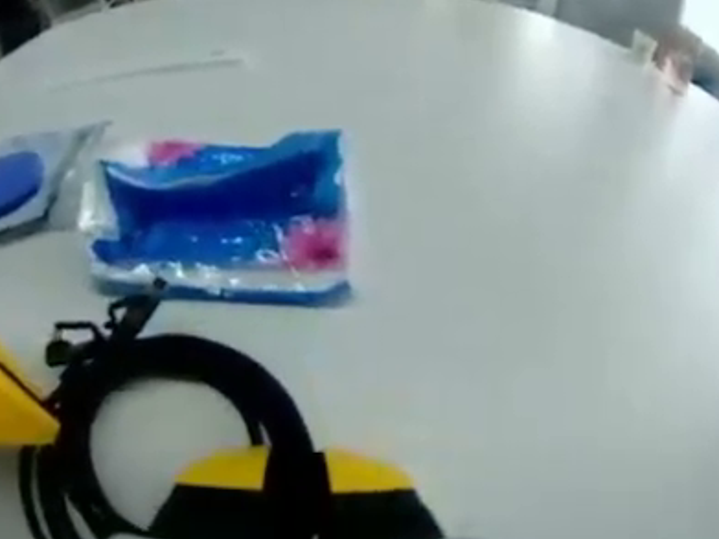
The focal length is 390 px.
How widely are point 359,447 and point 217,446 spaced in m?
0.052

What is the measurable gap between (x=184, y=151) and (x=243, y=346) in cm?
13.5

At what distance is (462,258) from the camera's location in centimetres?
19.1

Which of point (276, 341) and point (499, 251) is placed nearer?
point (276, 341)

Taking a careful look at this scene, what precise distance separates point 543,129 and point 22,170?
16.80 inches

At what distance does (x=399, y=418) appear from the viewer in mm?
138

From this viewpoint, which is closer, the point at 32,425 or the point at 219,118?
the point at 32,425

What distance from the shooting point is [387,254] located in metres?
0.188

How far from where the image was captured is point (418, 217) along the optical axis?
0.207m

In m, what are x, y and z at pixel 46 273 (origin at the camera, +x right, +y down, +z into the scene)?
(-0.170, 0.001, 0.161)

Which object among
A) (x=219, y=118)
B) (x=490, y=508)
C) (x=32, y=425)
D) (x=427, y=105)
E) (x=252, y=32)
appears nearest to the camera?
(x=32, y=425)

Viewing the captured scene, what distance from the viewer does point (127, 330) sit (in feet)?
0.408

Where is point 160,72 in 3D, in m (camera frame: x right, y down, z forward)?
(-0.201, -0.214, 0.331)

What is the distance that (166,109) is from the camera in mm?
274

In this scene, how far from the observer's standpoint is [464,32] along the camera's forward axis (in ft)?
1.564

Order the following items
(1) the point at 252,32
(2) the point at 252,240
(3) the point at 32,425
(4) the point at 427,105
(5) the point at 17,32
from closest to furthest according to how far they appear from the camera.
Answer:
(3) the point at 32,425 < (2) the point at 252,240 < (4) the point at 427,105 < (1) the point at 252,32 < (5) the point at 17,32

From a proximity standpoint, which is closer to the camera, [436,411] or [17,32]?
[436,411]

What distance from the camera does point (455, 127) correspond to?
0.275 metres

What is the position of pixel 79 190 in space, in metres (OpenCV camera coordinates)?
(-0.169, -0.051, 0.188)

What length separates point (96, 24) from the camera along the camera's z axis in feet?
1.867

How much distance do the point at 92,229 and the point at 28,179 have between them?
121 mm

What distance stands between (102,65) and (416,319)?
0.498 meters

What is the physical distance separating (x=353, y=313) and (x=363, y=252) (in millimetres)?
35
